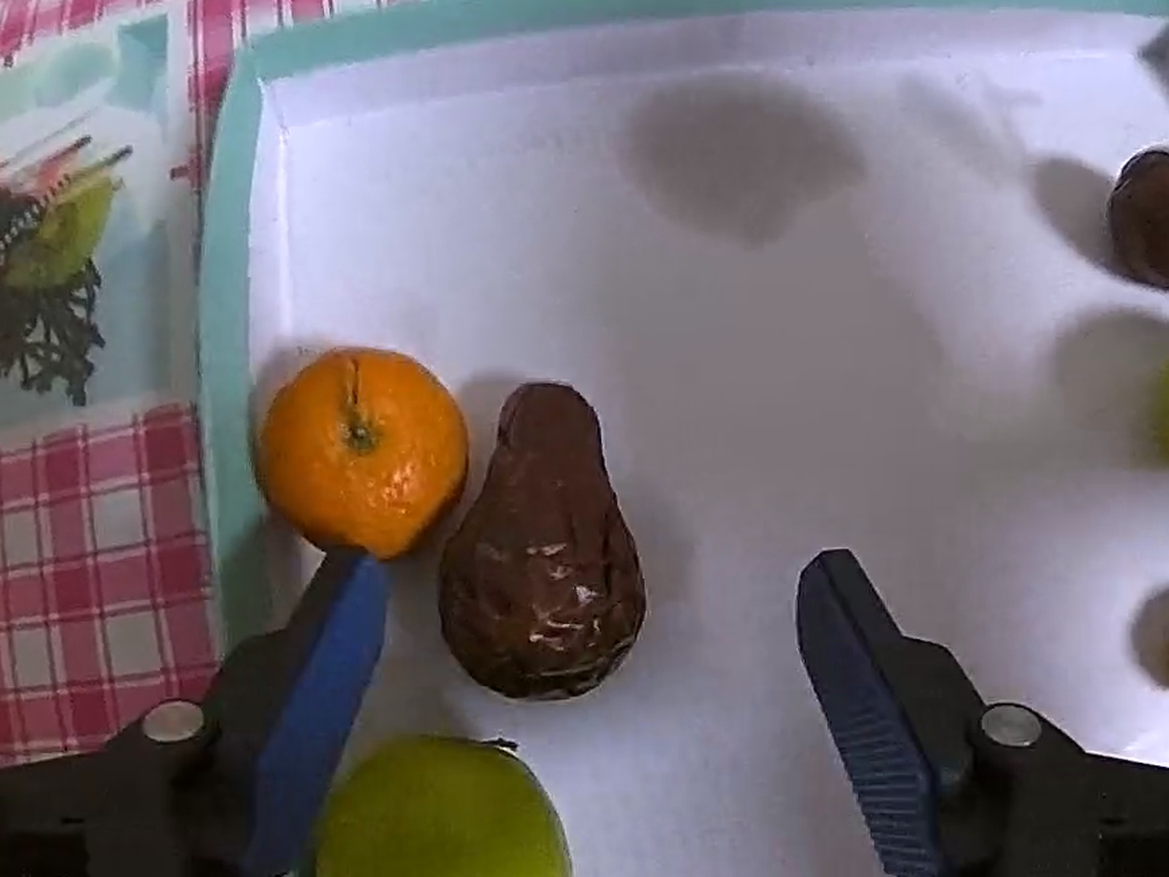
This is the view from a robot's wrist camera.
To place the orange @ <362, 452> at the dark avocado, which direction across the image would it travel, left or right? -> Right.
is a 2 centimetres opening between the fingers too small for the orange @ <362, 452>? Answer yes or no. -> Yes.
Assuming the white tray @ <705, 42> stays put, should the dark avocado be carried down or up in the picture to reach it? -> Up.
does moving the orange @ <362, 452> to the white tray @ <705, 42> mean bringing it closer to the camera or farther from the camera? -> Farther.
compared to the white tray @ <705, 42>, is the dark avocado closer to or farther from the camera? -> Closer.
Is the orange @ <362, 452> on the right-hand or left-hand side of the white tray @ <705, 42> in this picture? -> Left.
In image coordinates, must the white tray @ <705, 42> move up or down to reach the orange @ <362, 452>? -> Down.
